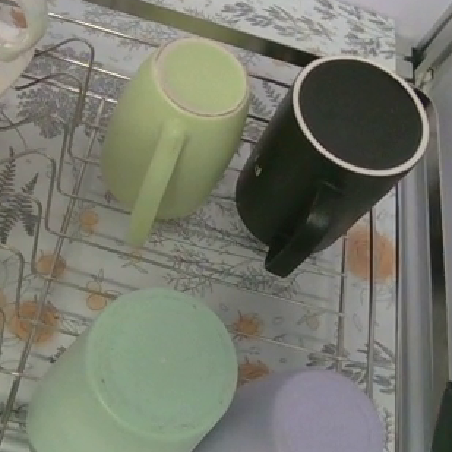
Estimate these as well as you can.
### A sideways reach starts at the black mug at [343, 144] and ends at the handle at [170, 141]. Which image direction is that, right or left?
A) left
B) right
A

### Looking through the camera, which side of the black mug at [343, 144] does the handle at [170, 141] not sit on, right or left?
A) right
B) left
A

